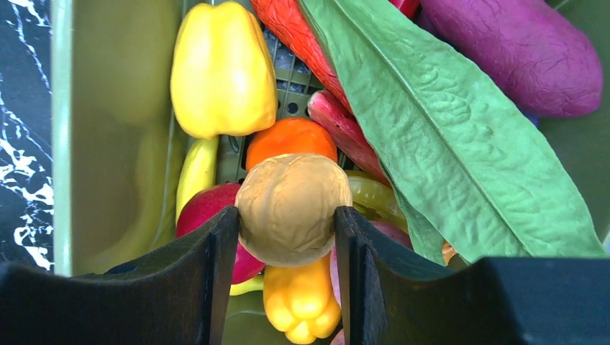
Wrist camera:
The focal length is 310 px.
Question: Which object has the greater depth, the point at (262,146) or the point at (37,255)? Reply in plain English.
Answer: Of the point at (262,146) and the point at (37,255), the one sitting further away is the point at (37,255).

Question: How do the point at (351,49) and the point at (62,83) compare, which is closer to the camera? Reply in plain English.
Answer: Comparing the point at (351,49) and the point at (62,83), the smaller distance from the camera belongs to the point at (62,83).

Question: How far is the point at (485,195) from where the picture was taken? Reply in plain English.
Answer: Along the camera's viewing axis, the point at (485,195) is 5.7 in out.

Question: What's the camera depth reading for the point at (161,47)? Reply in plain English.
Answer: Along the camera's viewing axis, the point at (161,47) is 7.8 in out.

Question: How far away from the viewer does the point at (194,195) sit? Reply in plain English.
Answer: From the viewpoint of this photo, the point at (194,195) is 9.2 in away.

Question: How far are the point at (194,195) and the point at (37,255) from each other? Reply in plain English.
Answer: The Euclidean distance from the point at (194,195) to the point at (37,255) measures 8.8 in.

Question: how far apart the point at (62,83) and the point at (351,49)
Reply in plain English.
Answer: Measured in 3D, the distance from the point at (62,83) to the point at (351,49) is 5.4 in.

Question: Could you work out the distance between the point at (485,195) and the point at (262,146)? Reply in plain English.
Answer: Measured in 3D, the distance from the point at (485,195) to the point at (262,146) is 5.9 in.

